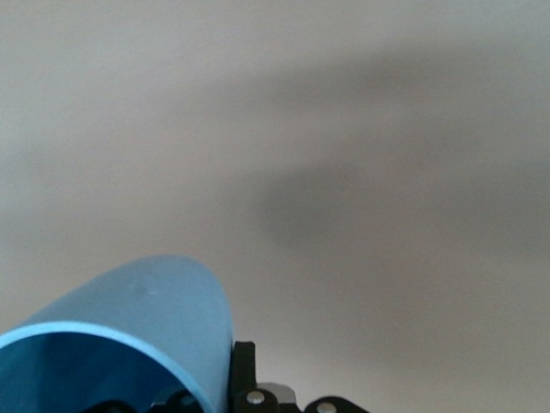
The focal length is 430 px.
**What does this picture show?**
A rounded, hollow blue object and some black mechanical parts sit at the bottom edge, in front of a plain greyish surface with soft shadows.

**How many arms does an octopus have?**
Eight arms.

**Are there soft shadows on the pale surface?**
Yes, there are.

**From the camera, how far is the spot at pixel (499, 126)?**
26.4 centimetres

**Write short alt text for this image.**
Close view of a hollow blue object beside black hardware against a blank grey-beige backdrop.

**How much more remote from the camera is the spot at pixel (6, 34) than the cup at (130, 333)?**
30.3 centimetres

